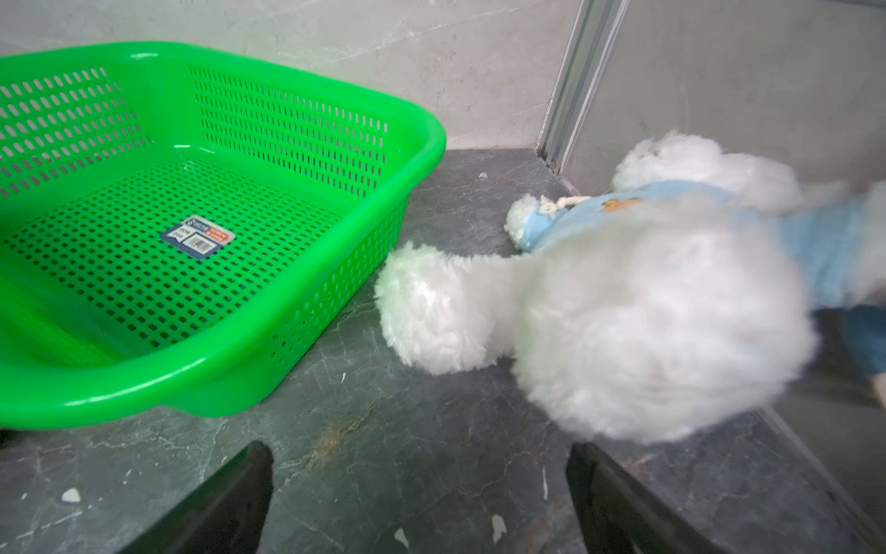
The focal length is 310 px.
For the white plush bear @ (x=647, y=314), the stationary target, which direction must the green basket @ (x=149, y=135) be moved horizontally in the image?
Right

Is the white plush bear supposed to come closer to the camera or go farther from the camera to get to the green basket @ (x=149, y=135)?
Farther

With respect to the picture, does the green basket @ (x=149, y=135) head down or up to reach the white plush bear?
Down

